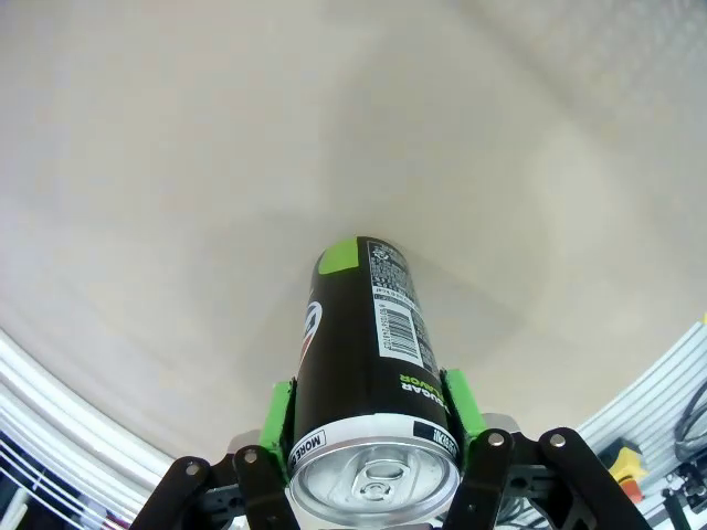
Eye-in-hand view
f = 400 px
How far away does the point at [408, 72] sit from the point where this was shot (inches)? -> 7.1
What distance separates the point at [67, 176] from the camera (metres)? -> 0.213
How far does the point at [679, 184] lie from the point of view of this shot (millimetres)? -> 193
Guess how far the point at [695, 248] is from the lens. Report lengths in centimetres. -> 21.2
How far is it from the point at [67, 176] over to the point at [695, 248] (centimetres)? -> 43.8
